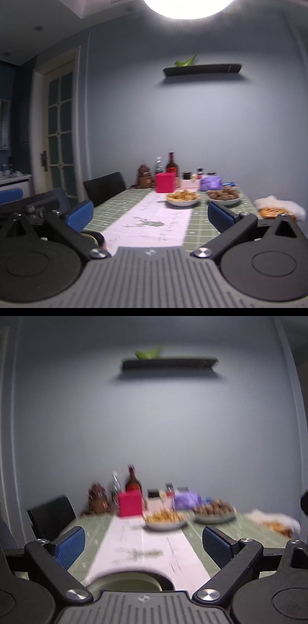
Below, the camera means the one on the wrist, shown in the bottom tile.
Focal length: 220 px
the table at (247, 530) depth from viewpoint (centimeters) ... 72
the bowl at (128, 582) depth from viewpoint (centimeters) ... 26
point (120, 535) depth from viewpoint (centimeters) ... 82
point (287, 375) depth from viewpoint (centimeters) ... 139
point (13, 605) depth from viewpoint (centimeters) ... 5
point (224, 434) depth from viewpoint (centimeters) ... 135
